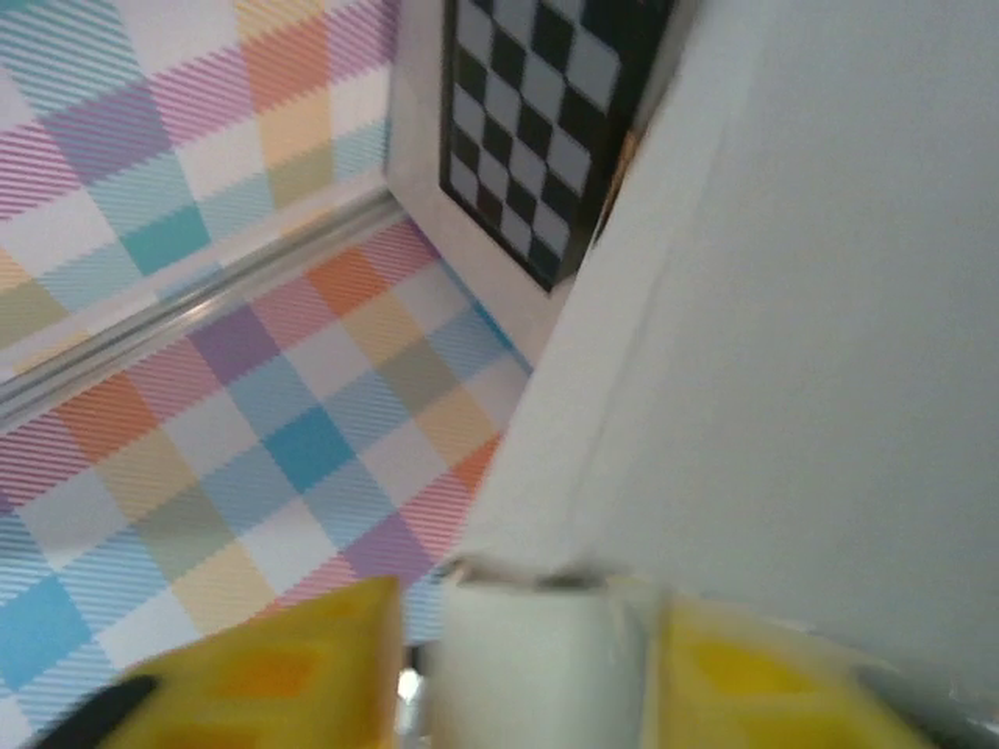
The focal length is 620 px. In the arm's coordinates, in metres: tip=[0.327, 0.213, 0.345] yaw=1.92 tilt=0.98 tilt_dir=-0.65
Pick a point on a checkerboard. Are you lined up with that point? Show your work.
Checkerboard: at (536, 66)
Going straight down, the gripper lands: right of the picture
Offset right in the picture: about -0.313 m
Offset up in the picture: about -0.122 m
Picture right, in the arm's axes = (cos(yaw), sin(yaw)) = (cos(1.92), sin(1.92)) = (-0.342, 0.940)
Picture up, in the arm's axes = (-sin(yaw), cos(yaw)) = (-0.940, -0.342)
Move = offset right * picture right + offset up * picture up = -0.313 * (-0.342, 0.940) + (-0.122) * (-0.940, -0.342) = (0.222, -0.252) m
Goal = tip + move = (0.327, 0.213) + (0.222, -0.252) = (0.549, -0.039) m
Length of the move = sqrt(0.222^2 + (-0.252)^2) = 0.336 m
Lined up (within 0.02 m)? 0.336 >= 0.02, so no
